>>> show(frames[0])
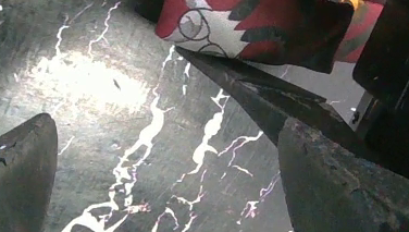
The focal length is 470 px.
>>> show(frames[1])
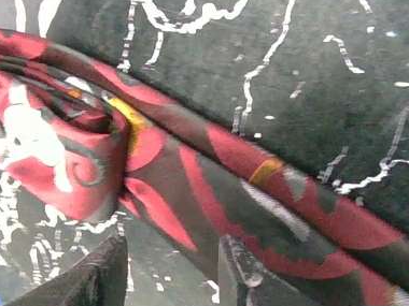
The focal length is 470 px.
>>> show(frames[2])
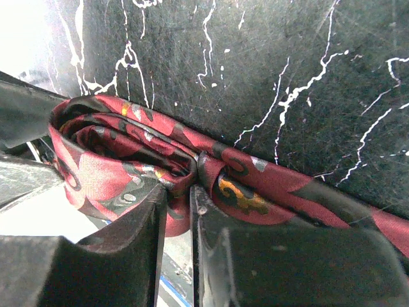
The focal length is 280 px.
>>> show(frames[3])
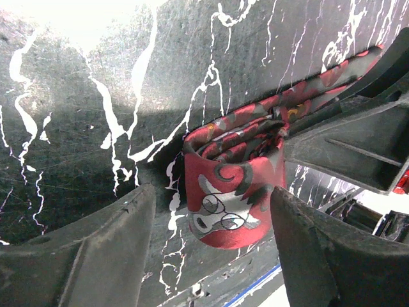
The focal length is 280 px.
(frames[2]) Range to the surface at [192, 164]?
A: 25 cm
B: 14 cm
B

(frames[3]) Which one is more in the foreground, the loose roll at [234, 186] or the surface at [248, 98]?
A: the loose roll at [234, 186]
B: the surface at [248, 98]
A

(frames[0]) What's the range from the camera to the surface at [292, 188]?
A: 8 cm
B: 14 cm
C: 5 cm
B

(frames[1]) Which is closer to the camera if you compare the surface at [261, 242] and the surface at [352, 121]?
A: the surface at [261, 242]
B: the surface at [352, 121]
B

